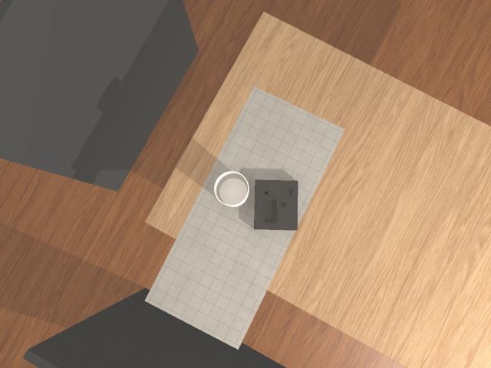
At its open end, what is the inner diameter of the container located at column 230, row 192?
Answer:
8.6 cm
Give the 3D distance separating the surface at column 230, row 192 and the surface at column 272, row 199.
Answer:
12.1 cm
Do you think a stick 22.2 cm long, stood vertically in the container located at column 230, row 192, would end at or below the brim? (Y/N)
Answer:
N
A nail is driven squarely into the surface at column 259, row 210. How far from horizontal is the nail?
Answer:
90°
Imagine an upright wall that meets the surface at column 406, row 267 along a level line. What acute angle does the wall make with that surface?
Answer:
90°
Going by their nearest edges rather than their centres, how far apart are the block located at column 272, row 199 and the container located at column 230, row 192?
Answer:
1.7 cm
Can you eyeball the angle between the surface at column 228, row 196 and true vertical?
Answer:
90°
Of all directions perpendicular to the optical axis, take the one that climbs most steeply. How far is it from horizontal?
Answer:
6°
